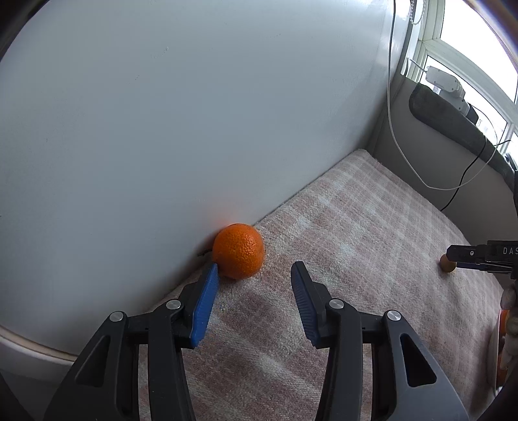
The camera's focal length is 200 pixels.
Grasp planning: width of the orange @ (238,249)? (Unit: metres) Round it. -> 0.03
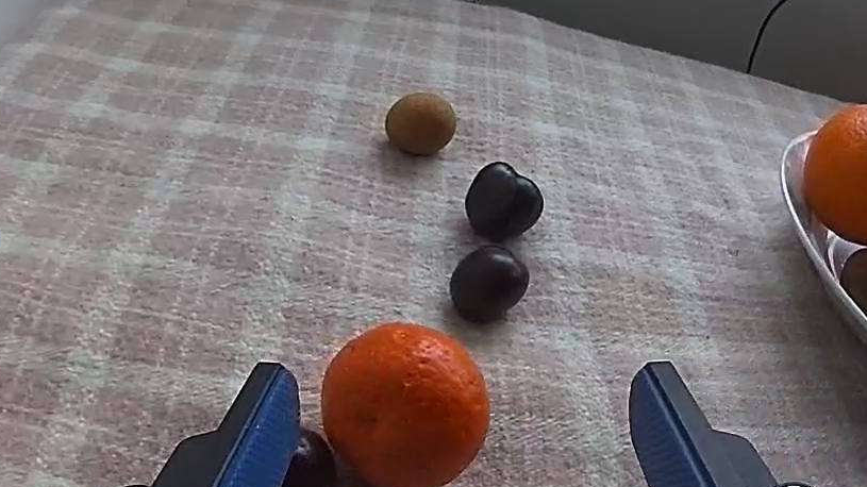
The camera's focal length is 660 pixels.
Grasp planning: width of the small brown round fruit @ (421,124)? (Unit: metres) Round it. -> 0.03
